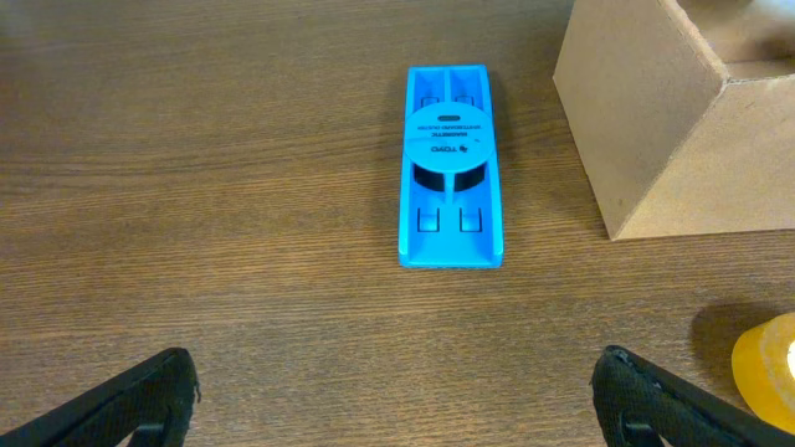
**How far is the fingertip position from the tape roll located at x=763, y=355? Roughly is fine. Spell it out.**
sixteen centimetres

